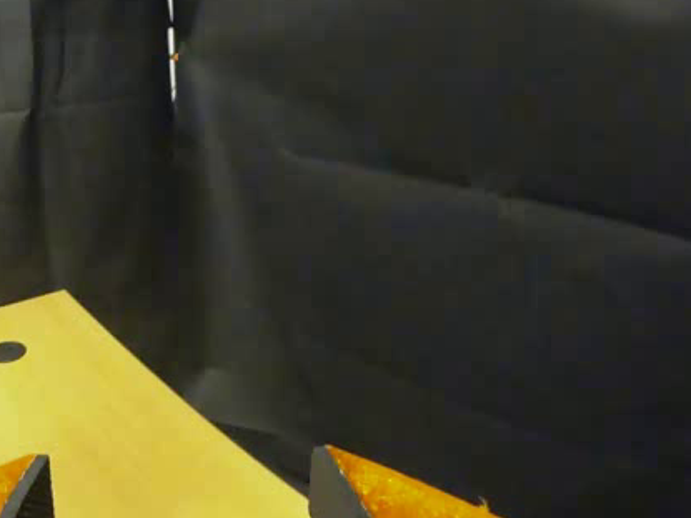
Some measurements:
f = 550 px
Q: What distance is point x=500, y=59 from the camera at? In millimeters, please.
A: 597 millimeters
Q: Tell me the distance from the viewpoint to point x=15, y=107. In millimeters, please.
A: 693 millimeters
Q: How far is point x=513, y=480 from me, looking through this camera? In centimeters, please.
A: 70.8 centimeters
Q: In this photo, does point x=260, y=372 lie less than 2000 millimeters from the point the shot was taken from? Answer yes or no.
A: yes
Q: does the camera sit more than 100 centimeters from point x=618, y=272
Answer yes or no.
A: no
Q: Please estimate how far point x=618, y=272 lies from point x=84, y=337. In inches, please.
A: 26.4 inches
